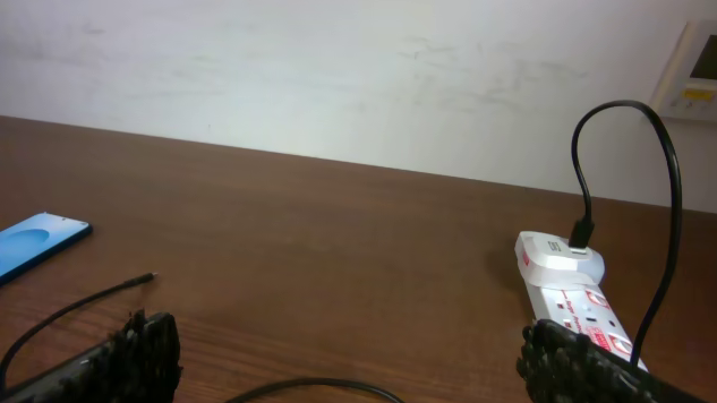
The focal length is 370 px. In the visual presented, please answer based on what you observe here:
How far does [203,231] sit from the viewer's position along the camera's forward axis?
42.4 centimetres

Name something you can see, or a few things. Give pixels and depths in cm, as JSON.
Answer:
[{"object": "connector", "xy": [146, 279], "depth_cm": 34.5}, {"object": "socket", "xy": [570, 293], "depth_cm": 33.6}]

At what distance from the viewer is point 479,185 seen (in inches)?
23.68

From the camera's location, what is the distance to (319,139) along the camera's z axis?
63.2cm

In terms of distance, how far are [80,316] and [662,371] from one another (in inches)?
19.11

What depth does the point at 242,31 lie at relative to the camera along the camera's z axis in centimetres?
56.6

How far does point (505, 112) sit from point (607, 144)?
0.536 feet

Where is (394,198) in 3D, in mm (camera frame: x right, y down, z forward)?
(53, -4, 537)

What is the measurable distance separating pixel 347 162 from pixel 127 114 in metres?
0.42

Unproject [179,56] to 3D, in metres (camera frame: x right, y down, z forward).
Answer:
(-0.295, -0.240, 0.600)

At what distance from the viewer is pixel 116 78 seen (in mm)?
637

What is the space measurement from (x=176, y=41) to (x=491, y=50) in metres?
0.49

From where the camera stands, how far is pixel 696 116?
510mm

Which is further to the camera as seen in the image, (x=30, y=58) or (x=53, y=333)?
(x=30, y=58)

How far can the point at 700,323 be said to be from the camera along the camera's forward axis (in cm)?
35.7

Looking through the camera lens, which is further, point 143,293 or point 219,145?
point 219,145

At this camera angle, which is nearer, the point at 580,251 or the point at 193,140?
the point at 580,251

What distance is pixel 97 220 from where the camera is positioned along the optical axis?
42.8 cm
